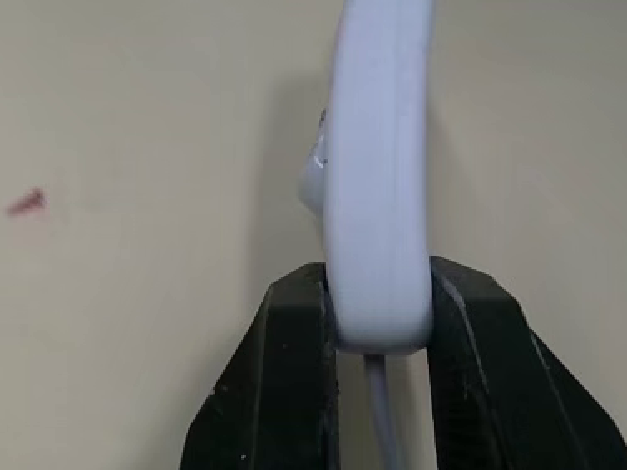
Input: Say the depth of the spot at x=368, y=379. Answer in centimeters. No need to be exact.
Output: 10 centimeters
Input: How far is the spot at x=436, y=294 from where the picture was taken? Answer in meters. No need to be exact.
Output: 0.08 meters
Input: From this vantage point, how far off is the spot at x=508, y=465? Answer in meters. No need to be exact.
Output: 0.06 meters
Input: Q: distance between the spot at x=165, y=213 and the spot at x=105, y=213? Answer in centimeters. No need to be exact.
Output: 1 centimeter
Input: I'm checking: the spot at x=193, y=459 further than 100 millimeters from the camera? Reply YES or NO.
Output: NO
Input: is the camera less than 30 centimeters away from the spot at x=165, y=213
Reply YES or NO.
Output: YES
